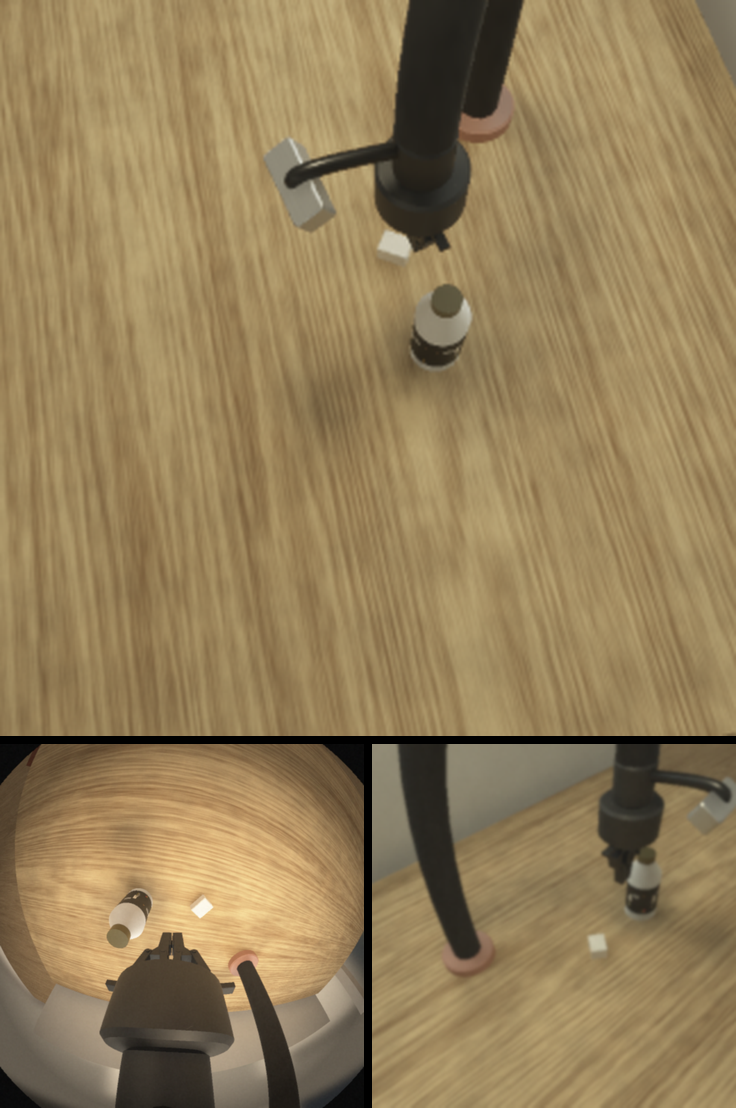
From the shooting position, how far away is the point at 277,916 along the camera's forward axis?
12.11 inches

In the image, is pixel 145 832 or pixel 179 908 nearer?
pixel 145 832

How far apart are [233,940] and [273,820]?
29.4 centimetres

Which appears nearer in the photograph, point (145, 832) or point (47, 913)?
point (145, 832)

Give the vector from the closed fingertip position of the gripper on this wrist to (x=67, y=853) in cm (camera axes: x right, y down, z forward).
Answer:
(-23.1, -16.7, 3.5)

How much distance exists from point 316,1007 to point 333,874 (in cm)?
101.1

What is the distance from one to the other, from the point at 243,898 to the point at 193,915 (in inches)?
4.49

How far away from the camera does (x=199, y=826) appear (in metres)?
0.208

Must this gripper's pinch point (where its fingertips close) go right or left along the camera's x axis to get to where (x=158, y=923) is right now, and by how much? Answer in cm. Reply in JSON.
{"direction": "left", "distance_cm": 3.9}

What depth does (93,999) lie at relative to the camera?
1.632 ft

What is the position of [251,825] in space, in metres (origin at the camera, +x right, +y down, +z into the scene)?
(0.131, -0.190, 0.202)

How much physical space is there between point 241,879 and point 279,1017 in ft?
2.676

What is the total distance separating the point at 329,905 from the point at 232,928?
1.250 ft

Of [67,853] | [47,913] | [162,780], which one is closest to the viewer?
[162,780]

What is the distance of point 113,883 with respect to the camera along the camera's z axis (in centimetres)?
25.4

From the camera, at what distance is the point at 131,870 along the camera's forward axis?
244 mm

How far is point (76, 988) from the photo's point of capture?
451 millimetres

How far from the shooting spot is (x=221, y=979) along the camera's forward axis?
1.369ft

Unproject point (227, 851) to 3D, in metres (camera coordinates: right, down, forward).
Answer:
(0.085, -0.138, 0.231)

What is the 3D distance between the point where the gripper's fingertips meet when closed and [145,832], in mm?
189

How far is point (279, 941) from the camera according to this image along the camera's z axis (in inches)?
13.77

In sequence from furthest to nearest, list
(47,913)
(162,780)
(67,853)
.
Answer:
(47,913)
(67,853)
(162,780)

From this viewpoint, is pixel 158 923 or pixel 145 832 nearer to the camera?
pixel 145 832

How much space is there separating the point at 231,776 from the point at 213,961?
1.423 ft

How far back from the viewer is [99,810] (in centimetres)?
17.3

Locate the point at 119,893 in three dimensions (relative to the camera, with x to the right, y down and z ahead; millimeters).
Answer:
(-127, -66, 265)
